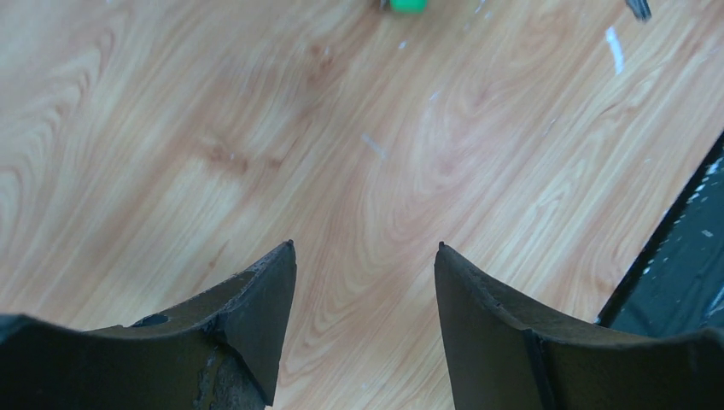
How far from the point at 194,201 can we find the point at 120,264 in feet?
0.196

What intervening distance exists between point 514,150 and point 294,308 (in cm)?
18.8

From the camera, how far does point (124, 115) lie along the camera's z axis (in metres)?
0.227

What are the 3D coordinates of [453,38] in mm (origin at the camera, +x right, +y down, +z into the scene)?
(59, -118, 254)

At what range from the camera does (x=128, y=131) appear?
227 mm

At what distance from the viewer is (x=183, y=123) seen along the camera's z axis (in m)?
0.232

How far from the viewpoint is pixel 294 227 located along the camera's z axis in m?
0.244

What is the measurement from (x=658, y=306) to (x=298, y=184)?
0.289 m

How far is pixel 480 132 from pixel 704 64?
7.54 inches

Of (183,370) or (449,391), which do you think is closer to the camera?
(183,370)

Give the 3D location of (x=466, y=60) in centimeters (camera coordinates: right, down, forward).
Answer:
(6.8, -10.3, 25.6)

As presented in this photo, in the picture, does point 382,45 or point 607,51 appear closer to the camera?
point 382,45

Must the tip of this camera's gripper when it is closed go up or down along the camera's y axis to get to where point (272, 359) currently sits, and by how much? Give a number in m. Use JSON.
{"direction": "down", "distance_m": 0.029}

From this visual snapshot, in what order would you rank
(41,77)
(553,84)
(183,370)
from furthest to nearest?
(553,84), (41,77), (183,370)

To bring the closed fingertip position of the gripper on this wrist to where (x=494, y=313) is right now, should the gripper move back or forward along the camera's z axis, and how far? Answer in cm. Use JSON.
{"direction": "back", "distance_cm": 6.6}

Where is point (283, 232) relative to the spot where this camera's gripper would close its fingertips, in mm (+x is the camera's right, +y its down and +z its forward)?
(-54, -1, 93)

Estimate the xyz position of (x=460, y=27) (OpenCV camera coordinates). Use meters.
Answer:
(0.064, -0.125, 0.254)

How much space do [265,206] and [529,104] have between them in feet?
0.649

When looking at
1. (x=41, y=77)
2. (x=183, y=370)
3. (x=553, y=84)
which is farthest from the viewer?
(x=553, y=84)

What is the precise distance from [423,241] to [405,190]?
38 mm

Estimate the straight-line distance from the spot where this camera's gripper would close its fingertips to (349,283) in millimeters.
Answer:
107

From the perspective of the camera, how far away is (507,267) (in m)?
0.266

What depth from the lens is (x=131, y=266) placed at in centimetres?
23.0

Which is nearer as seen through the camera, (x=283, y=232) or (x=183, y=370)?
(x=183, y=370)

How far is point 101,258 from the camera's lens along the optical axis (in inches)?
8.96

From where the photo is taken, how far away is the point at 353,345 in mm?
252

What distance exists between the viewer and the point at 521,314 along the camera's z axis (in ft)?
0.269
